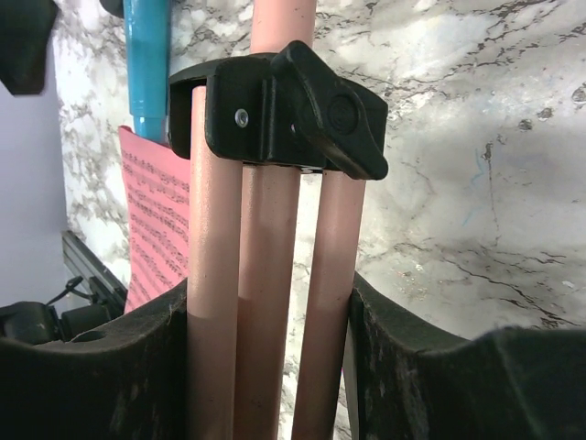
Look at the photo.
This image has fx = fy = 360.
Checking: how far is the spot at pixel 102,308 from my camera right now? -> 0.531 meters
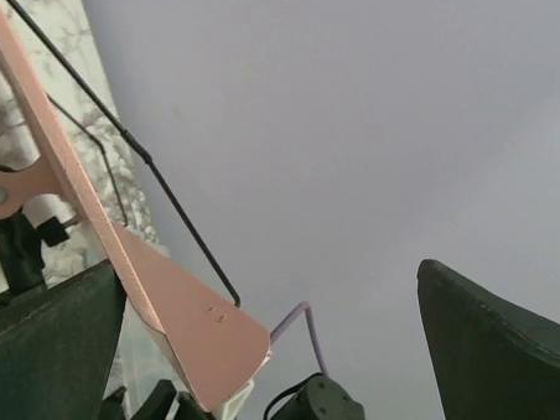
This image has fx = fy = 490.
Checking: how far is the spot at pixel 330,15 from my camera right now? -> 0.675 meters
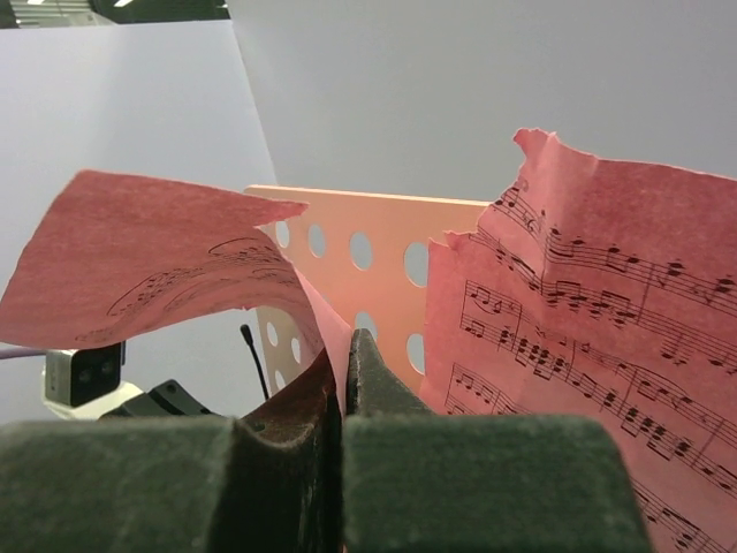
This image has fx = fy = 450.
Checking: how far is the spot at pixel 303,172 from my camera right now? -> 0.741 meters
